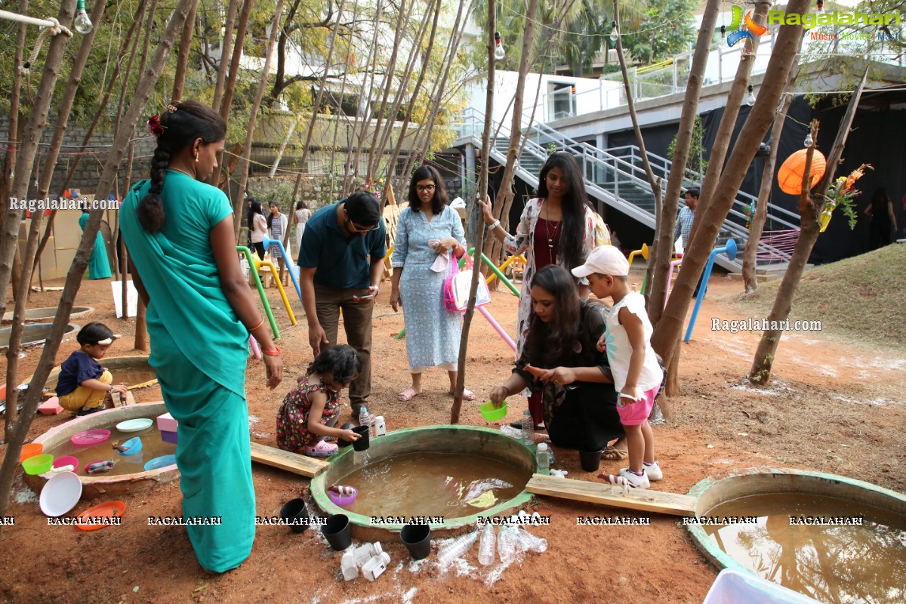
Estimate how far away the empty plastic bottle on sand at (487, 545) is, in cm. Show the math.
Edges: (489, 523), (485, 566)
Physical span ≈ 16.0 cm
Apparent span = √((489 − 485)² + (566 − 523)²) = 43 px
Focal length ≈ 600 px
Depth = focal length × physical span ÷ apparent span = 600 × 16.0 ÷ 43 = 223.3 cm
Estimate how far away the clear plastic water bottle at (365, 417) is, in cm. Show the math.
Edges: (362, 405), (369, 433)
Physical span ≈ 16.4 cm
Apparent span = √((369 − 362)² + (433 − 405)²) = 29 px
Depth = focal length × physical span ÷ apparent span = 600 × 16.4 ÷ 29 = 339.3 cm
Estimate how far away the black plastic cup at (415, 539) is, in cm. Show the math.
Edges: (415, 524), (415, 560)
Physical span ≈ 13.4 cm
Apparent span = 560 − 524 = 36 px
Depth = focal length × physical span ÷ apparent span = 600 × 13.4 ÷ 36 = 223.3 cm
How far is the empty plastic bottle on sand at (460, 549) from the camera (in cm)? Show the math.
Edges: (438, 560), (478, 532)
Physical span ≈ 18.4 cm
Apparent span = √((478 − 438)² + (560 − 532)²) = 49 px
Depth = focal length × physical span ÷ apparent span = 600 × 18.4 ÷ 49 = 225.3 cm
